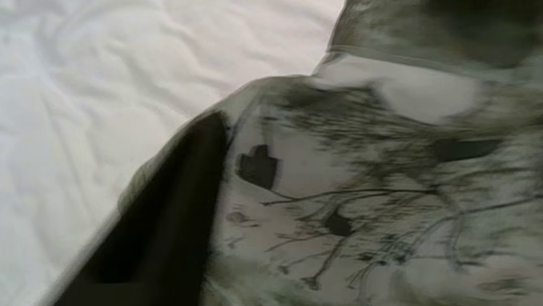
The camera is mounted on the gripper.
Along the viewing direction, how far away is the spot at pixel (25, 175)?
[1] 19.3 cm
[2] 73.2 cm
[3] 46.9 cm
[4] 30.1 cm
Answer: 3
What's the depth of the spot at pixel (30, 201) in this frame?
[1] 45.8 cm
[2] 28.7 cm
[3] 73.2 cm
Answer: 1
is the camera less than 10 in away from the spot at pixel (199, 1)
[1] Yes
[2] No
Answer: 2
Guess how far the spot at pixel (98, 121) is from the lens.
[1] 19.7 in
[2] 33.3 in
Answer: 1
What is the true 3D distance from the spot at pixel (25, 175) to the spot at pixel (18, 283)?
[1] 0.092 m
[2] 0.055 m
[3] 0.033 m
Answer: 1
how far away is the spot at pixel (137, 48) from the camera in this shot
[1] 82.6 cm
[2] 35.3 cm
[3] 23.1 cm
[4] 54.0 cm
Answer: 4
